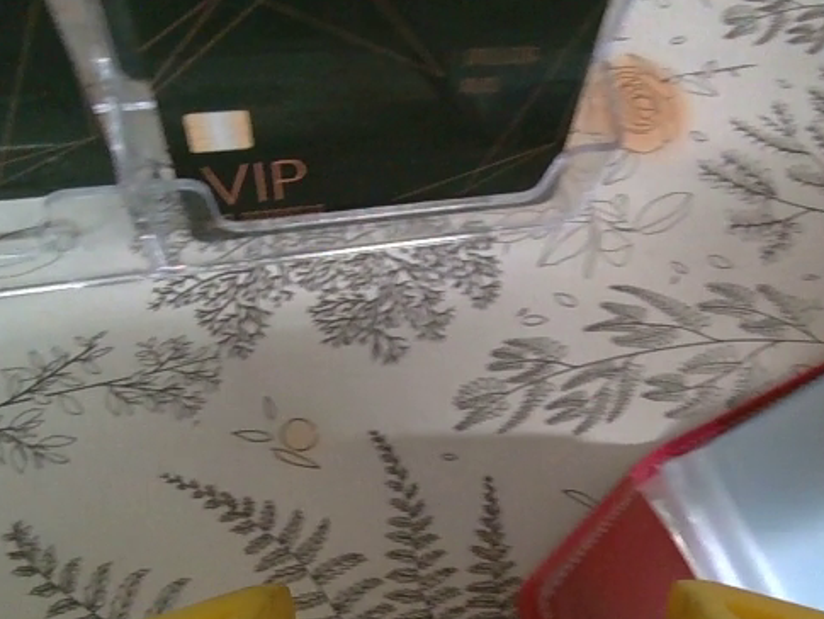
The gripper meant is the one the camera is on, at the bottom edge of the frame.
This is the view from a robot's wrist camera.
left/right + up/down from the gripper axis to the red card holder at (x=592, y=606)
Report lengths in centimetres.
Right by 2.5 centimetres; down by 4.1 centimetres
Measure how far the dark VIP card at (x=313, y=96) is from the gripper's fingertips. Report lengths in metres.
0.096 metres
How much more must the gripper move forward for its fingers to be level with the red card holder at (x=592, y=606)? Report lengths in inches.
1.6 inches
